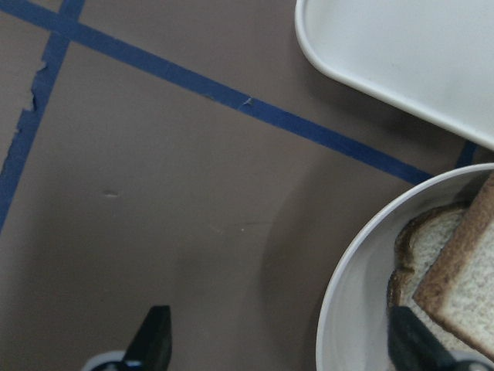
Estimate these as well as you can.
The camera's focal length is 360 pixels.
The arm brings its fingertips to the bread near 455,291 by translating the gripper 91 mm to the right, 3 mm up and 20 mm forward.
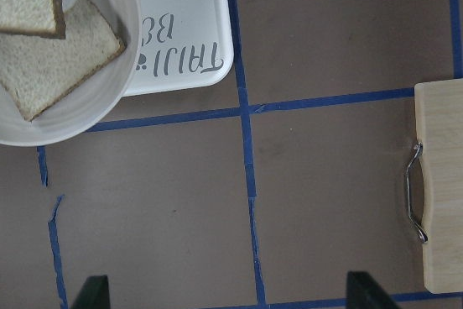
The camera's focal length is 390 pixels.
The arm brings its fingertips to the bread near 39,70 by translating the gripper 139 mm to the left, 98 mm up and 165 mm forward.
